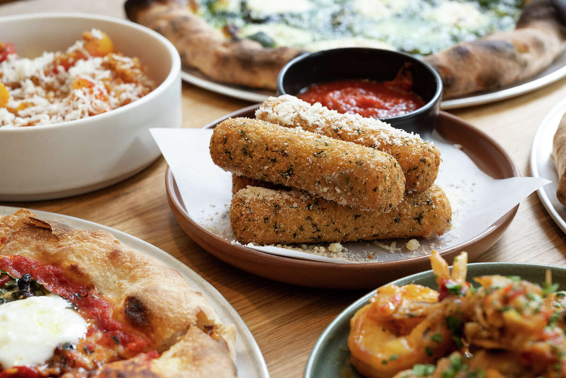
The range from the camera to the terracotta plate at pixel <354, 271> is 35.4 cm.
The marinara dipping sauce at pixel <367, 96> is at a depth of 47.1 cm.
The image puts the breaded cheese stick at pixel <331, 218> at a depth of 37.2 cm.
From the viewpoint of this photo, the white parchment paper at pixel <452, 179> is 42.8 cm away.
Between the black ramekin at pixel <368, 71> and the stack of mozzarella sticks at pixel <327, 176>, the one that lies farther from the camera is the black ramekin.
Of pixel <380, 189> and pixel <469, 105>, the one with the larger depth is pixel <469, 105>.
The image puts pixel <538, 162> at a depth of 45.2 cm.
